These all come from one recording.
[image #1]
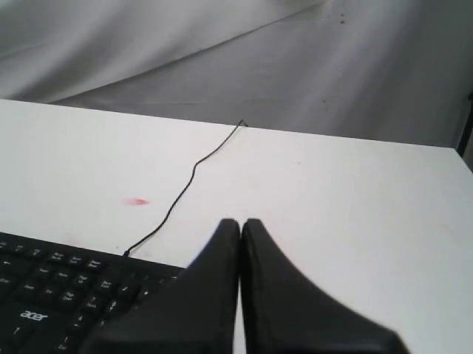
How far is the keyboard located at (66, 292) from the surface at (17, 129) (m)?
0.457m.
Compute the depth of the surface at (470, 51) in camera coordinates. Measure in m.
1.061m.
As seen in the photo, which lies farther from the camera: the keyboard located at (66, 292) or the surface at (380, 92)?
The surface at (380, 92).
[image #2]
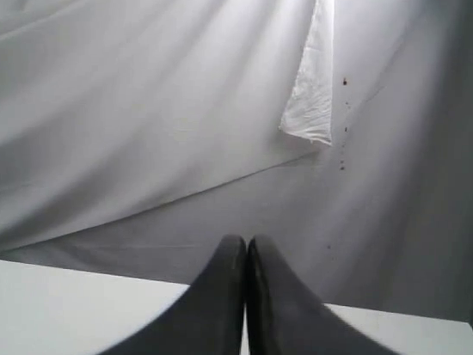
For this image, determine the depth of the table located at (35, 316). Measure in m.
0.659m.
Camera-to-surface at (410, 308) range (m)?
1.280m.
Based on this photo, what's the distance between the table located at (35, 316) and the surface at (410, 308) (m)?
1.047m.
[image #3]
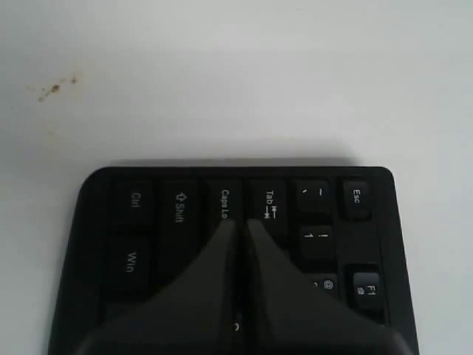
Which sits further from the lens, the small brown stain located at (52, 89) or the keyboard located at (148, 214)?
The small brown stain.
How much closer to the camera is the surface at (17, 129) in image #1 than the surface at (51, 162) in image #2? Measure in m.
0.636m.
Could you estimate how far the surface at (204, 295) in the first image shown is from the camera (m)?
0.070m.
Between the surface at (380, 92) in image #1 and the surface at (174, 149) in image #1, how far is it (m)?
0.809m.
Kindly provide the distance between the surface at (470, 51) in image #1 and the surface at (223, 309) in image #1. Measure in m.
1.256m.
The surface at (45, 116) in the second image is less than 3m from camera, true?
Yes.
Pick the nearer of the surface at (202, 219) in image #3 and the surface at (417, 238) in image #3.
The surface at (202, 219) in image #3.
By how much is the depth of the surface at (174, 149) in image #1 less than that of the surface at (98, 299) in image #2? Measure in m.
0.107m.
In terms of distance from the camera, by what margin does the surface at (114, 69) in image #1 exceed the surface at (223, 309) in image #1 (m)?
1.159m.
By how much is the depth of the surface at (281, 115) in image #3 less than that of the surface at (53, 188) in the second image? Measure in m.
1.111m.
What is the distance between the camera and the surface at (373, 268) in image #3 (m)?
0.150m.
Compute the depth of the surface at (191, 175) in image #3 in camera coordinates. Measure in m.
0.159m.
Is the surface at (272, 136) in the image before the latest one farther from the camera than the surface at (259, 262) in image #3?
Yes.
